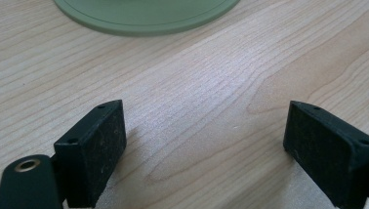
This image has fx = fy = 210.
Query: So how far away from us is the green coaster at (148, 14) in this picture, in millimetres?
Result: 140 millimetres.
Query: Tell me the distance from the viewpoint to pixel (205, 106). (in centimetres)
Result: 11.1 centimetres.
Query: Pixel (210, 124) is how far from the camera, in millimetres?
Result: 107 millimetres.
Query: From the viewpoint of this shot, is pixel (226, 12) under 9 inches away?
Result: Yes.
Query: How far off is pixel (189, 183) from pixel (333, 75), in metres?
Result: 0.102 metres.
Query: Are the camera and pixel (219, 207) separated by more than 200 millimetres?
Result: No.
